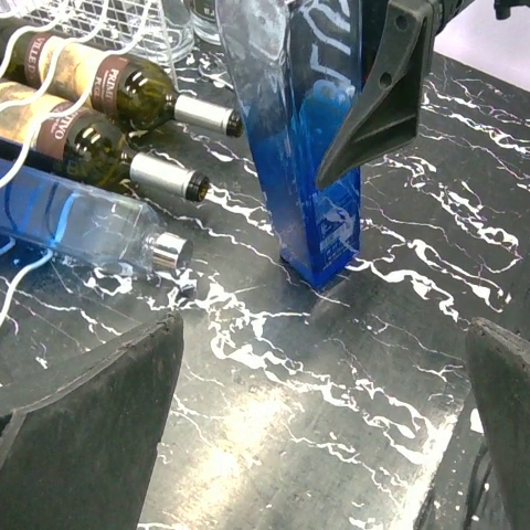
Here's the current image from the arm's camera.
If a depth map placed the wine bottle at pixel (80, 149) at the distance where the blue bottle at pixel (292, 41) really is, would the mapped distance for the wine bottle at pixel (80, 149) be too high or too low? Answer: too low
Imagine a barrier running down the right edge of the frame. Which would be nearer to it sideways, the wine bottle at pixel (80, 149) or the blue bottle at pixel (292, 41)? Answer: the blue bottle
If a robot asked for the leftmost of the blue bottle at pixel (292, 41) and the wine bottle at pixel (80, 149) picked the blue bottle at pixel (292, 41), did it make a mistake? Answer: yes
